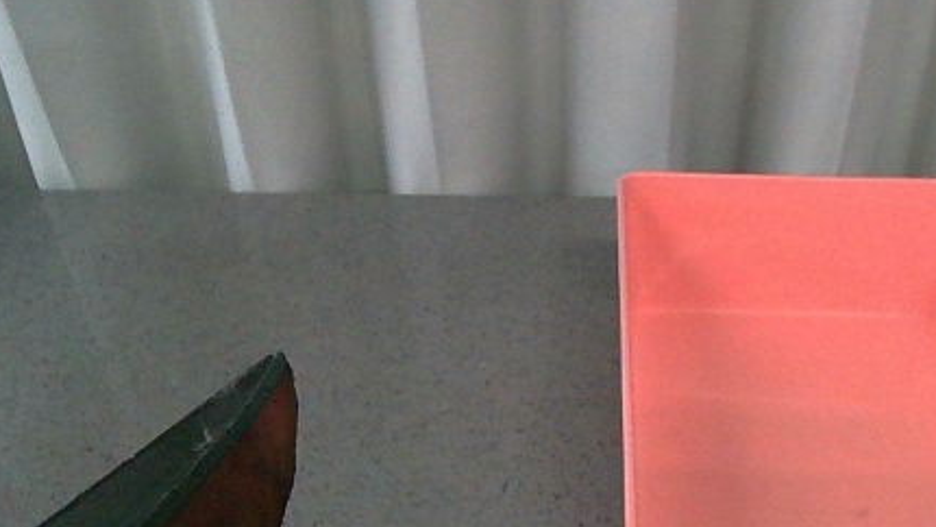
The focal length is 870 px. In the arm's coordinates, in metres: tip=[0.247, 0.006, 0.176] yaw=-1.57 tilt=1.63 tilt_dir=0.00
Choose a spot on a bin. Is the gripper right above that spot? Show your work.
Bin: at (856, 484)
Where the gripper would land: below the picture
Error right in the picture: about 0.137 m
Error up in the picture: about 0.260 m
Picture right, in the arm's axes = (cos(yaw), sin(yaw)) = (cos(-1.57), sin(-1.57)) = (0.001, -1.000)
Picture up, in the arm's axes = (-sin(yaw), cos(yaw)) = (1.000, 0.001)
Move = error right * picture right + error up * picture up = 0.137 * (0.001, -1.000) + 0.260 * (1.000, 0.001) = (0.260, -0.137) m
New position = tip + move = (0.247, 0.006) + (0.260, -0.137) = (0.507, -0.131) m
Length of the move = sqrt(0.260^2 + (-0.137)^2) = 0.294 m
Lined up (within 0.02 m)? 0.294 >= 0.02, so no
